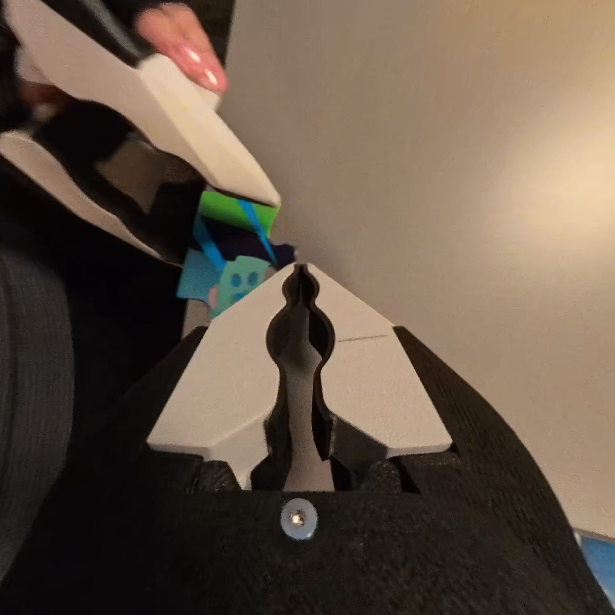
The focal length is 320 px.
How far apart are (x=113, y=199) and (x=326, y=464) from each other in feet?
0.547

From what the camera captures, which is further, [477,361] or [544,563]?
[477,361]

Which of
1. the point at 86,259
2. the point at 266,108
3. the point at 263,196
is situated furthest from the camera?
the point at 86,259

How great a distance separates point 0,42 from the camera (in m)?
0.107

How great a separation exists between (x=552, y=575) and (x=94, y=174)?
20.7 cm

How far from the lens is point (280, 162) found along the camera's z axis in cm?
16.3

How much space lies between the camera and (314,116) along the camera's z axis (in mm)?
161

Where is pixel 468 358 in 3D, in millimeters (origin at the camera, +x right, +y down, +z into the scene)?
(71, 22, 146)

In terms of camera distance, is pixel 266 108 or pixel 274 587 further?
pixel 266 108

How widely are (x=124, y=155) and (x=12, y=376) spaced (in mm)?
154

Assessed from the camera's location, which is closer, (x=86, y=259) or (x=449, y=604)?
(x=449, y=604)

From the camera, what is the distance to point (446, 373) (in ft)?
0.270

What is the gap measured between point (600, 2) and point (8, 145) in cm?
27.6

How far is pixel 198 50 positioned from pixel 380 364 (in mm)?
127

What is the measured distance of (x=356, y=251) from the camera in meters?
0.155

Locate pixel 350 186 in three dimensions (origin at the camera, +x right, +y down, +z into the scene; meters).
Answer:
(0.021, -0.061, 0.157)

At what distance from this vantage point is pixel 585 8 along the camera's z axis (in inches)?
5.76

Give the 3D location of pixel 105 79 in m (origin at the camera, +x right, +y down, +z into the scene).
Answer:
(-0.069, -0.078, 0.104)

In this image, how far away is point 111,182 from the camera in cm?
16.4

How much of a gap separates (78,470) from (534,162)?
0.196 metres

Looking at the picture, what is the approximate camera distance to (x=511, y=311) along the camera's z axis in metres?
0.145

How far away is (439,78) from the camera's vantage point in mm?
154

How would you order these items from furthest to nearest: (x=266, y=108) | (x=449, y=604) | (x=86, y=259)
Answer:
1. (x=86, y=259)
2. (x=266, y=108)
3. (x=449, y=604)
